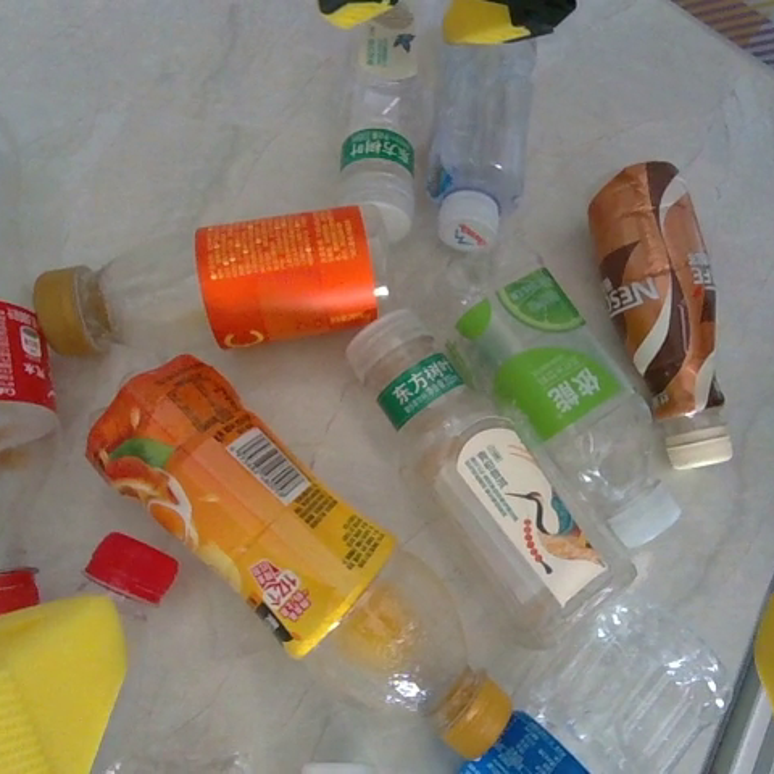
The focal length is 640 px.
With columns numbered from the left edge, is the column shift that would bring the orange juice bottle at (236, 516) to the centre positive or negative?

positive

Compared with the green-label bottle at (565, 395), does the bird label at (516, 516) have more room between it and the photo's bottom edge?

no

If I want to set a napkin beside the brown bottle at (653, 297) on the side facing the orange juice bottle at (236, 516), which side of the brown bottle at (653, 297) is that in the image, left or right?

left

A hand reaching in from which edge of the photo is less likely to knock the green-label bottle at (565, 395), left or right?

left

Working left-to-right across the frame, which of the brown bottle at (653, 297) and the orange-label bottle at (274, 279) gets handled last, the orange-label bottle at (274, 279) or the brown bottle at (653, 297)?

the brown bottle

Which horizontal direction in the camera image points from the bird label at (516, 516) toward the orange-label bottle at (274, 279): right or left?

left

